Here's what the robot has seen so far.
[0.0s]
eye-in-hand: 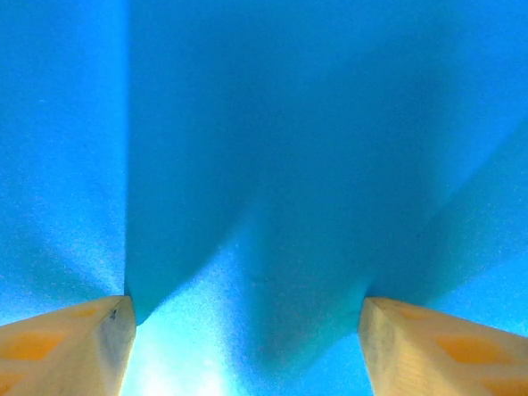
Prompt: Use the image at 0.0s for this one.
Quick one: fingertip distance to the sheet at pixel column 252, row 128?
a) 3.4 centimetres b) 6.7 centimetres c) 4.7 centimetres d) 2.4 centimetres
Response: c) 4.7 centimetres

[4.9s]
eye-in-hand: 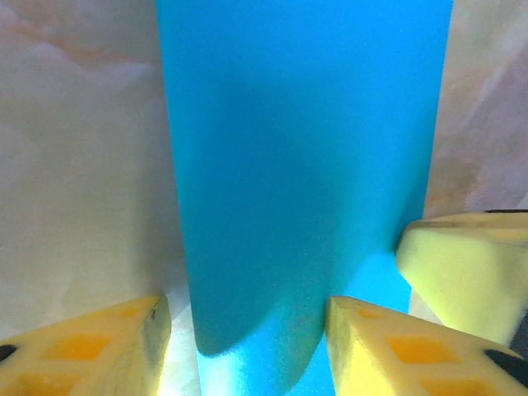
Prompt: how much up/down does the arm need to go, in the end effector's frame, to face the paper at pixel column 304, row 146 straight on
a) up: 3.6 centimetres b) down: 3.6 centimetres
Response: a) up: 3.6 centimetres

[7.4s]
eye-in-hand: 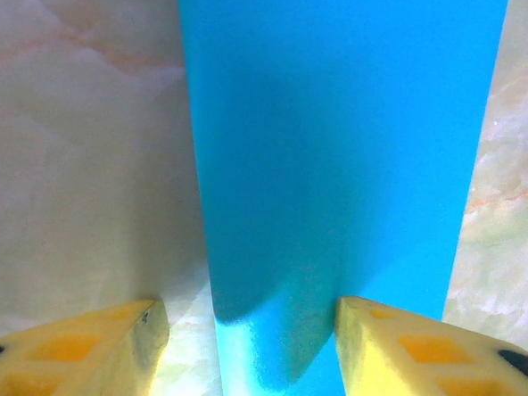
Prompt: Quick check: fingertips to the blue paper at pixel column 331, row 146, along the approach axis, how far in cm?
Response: 1.0 centimetres

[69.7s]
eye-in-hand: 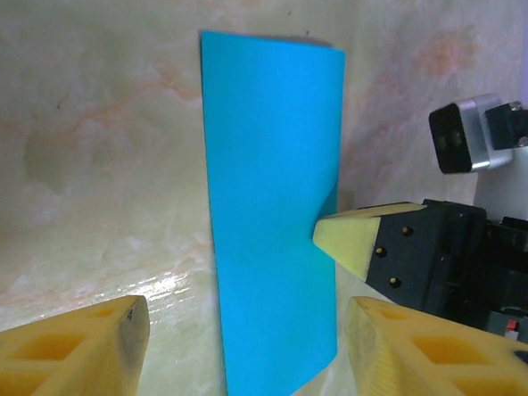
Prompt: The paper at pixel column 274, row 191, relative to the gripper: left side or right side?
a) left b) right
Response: b) right

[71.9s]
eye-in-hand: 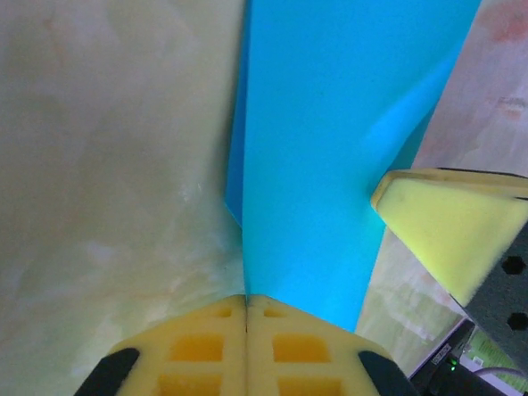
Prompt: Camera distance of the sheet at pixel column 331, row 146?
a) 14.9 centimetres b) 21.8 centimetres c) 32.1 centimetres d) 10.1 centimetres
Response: d) 10.1 centimetres

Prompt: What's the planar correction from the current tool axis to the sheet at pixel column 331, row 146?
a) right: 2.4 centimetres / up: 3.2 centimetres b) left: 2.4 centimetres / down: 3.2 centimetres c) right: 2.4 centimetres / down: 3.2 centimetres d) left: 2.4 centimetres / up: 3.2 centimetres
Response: a) right: 2.4 centimetres / up: 3.2 centimetres

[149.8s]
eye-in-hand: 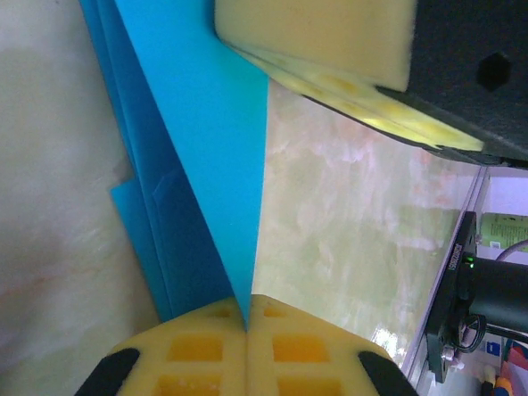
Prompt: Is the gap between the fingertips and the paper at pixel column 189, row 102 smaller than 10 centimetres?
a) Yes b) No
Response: a) Yes

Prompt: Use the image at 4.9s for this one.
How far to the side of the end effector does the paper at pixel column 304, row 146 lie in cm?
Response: Right: 1.5 centimetres

